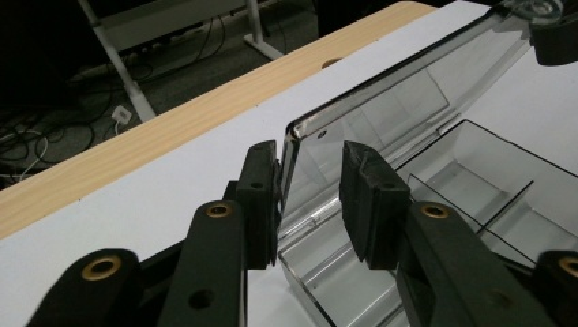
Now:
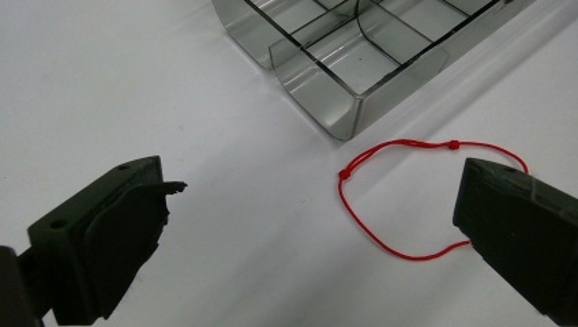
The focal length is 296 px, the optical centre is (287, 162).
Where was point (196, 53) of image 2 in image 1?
[264, 311]
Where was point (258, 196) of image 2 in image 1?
out of view
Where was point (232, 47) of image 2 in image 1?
[298, 306]
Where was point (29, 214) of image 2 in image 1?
out of view
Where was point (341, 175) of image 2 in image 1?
out of view
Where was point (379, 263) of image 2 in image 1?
out of view
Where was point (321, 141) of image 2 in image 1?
out of view
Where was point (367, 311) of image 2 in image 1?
out of view
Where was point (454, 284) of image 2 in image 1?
out of view
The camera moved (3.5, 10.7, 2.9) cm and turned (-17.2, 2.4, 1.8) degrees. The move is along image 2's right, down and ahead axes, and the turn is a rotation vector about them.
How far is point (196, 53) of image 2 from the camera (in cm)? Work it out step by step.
Same point in image 1: (264, 311)
Lens distortion: small
Corrected for the turn = (264, 311) rotated by (17.2, -2.4, -1.8) degrees = (257, 213)
Shift in y = 213 - 53 = 160 px
Pixels from centre = 213 - 162 = 51 px
Depth = (focal length × move down - pixels from centre × move ahead) / shift = (296 × 10.7 - 51 × 2.9) / 160 = (3167.2 - 147.9) / 160 = 3019.3 / 160 = 18.9 cm
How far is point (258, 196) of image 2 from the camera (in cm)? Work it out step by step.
Same point in image 1: out of view, so can't triangulate
Estimated depth ≈ 14.4 cm
